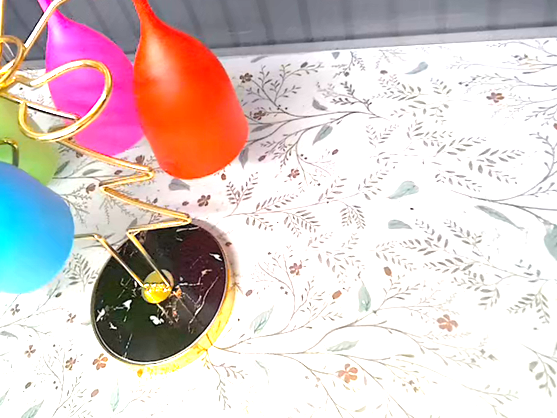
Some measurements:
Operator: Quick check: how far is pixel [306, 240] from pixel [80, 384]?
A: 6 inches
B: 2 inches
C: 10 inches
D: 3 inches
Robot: C
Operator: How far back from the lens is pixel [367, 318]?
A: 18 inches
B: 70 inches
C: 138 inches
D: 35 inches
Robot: A
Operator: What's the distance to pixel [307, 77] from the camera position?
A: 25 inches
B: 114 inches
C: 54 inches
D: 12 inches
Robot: A
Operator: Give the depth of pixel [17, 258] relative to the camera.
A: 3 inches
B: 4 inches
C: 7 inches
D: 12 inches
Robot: D
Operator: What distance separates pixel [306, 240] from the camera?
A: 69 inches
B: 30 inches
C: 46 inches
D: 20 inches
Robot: D
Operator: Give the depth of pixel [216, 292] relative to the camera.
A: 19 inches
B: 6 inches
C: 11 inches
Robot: A
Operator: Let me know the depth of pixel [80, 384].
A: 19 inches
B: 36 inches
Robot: A
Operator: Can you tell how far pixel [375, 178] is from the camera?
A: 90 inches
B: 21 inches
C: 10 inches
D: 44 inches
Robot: B
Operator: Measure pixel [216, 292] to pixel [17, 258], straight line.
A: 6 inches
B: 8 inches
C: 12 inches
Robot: B
